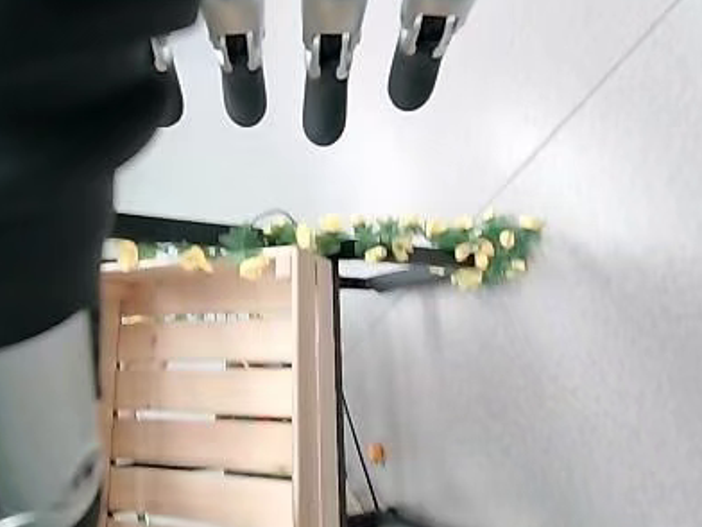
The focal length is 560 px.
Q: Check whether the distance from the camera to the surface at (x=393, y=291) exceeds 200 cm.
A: no
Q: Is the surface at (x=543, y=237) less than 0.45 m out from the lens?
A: no
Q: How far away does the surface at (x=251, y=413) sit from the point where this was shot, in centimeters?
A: 70.3 cm
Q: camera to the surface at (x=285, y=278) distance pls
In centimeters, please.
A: 70.8 cm
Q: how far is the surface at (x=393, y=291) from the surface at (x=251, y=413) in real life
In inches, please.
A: 18.0 in
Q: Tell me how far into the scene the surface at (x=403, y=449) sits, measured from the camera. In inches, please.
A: 40.4 in
